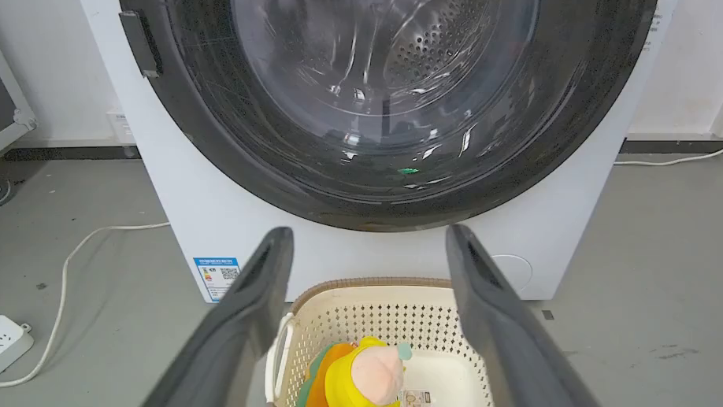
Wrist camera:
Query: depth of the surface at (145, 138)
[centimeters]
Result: 48.0
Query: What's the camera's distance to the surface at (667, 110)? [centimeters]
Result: 99.8
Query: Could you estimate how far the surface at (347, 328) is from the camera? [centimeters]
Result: 58.2
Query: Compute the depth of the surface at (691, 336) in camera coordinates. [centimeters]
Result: 61.4
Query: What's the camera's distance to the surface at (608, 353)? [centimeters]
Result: 59.9
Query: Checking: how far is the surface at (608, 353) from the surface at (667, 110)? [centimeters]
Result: 77.1
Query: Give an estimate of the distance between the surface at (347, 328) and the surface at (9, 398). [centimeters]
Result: 54.8
